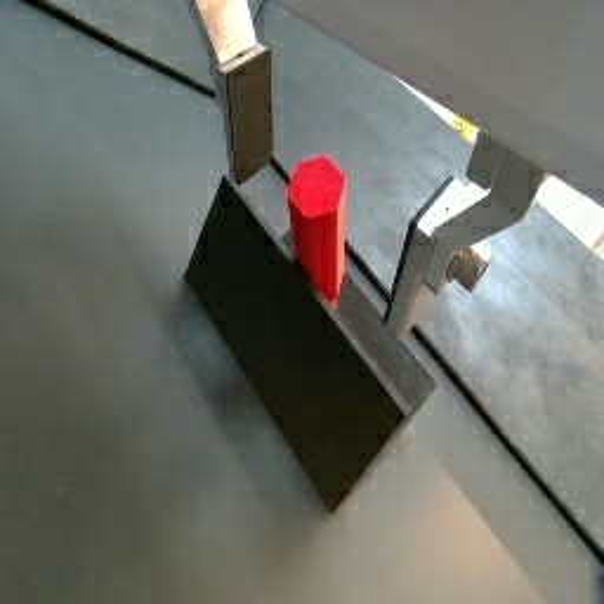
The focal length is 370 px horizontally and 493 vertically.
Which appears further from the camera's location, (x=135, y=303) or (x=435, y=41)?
(x=135, y=303)

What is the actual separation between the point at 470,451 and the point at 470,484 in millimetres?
36

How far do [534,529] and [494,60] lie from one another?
0.284 metres

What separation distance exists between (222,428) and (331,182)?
8.5cm

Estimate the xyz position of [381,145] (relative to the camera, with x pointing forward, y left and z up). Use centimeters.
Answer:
(44.8, -10.5, 14.6)

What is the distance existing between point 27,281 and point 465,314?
1.164ft

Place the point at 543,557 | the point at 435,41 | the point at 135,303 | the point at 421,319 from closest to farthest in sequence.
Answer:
1. the point at 435,41
2. the point at 135,303
3. the point at 543,557
4. the point at 421,319

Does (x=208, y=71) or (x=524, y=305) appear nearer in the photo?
(x=524, y=305)

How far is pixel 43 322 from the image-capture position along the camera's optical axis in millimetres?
132

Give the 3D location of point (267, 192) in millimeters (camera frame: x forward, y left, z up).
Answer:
(378, 28, 86)

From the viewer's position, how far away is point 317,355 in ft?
0.514

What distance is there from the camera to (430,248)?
0.333 feet

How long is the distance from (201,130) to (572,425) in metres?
0.406

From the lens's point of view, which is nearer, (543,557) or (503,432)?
(543,557)

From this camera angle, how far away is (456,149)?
44.0 centimetres

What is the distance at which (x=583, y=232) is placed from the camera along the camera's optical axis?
0.435 m

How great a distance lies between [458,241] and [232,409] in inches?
4.17

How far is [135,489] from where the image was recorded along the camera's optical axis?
11.5 centimetres

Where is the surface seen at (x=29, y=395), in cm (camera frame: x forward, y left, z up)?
(11.3, 8.2, -2.1)

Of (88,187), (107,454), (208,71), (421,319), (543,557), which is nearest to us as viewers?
(107,454)

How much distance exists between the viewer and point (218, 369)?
0.171 m

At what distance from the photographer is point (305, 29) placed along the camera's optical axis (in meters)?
0.528

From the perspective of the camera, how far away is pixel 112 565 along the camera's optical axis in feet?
0.323
